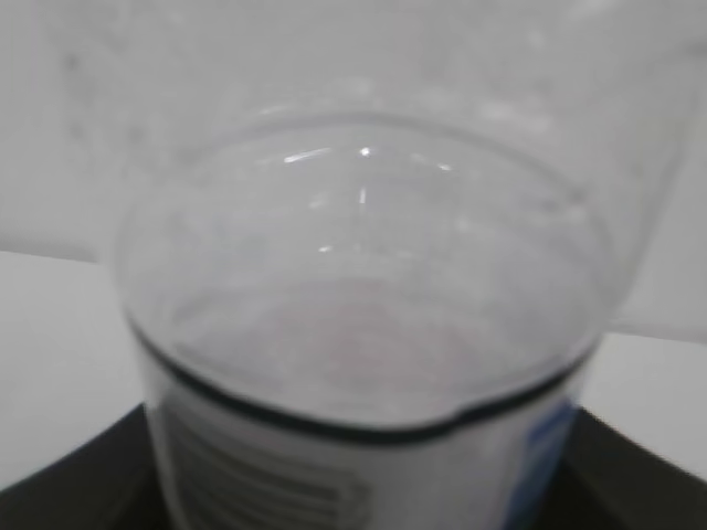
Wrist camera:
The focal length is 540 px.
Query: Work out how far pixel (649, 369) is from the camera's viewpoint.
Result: ~40 centimetres
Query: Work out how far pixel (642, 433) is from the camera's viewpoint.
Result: ~34 centimetres
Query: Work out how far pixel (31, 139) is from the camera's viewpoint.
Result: ~43 centimetres
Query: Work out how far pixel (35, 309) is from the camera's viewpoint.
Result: ~40 centimetres
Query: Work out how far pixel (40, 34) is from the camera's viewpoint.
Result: ~38 centimetres
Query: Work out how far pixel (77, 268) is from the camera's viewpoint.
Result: ~45 centimetres
